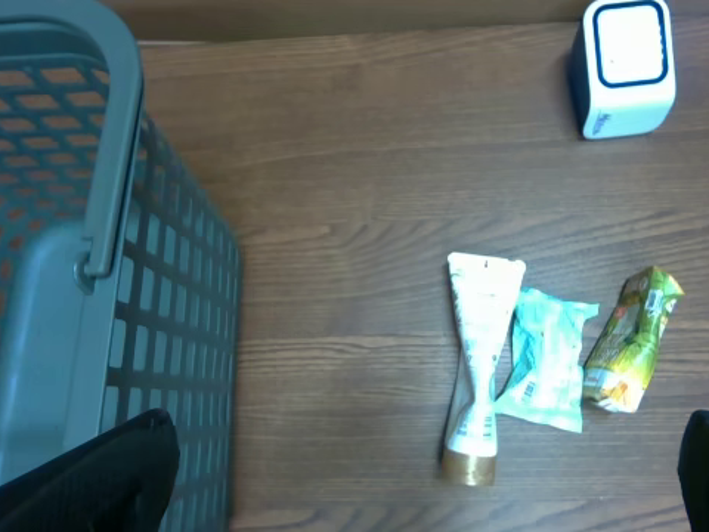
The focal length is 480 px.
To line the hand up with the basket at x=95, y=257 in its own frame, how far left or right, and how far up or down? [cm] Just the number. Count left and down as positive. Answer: [15.3, 2.2]
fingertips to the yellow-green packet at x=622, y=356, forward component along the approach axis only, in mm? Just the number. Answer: 275
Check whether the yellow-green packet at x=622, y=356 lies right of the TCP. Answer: Yes
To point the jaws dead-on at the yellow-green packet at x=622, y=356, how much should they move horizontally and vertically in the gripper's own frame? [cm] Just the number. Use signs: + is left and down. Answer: [-17.9, 18.5]
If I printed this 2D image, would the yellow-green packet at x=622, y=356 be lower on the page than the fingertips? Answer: No
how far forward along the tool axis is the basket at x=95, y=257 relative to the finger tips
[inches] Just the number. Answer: 5.2
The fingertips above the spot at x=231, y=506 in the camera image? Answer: Yes
